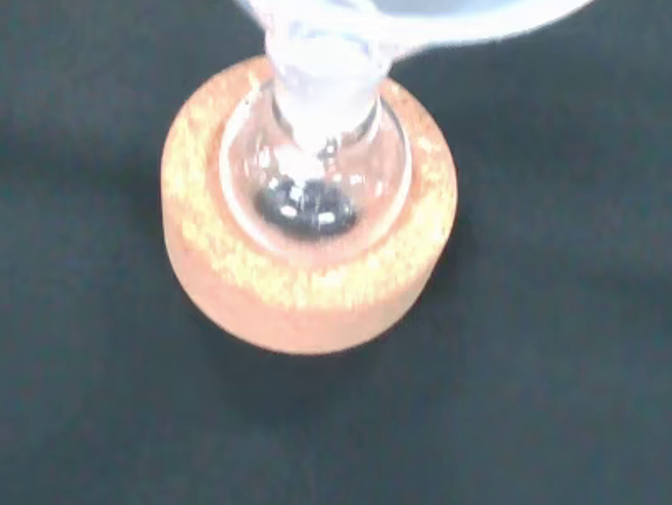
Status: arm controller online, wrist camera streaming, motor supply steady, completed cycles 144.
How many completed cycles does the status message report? 144 cycles.
I need to know: is pixel (45,128) nearer the camera than pixel (327,93) is? no
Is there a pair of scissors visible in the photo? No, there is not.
Could you estimate how far the round-bottom flask at (317,178) is from the camera (meters)? Roughly is fine. Seen from the camera, the round-bottom flask at (317,178) lies at a depth of 0.25 meters.
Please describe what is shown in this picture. A clear, rounded vessel with a dark area at its base rests in a round, cork-like ring on a dark surface, with a translucent object above its neck.
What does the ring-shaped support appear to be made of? Apparently cork.
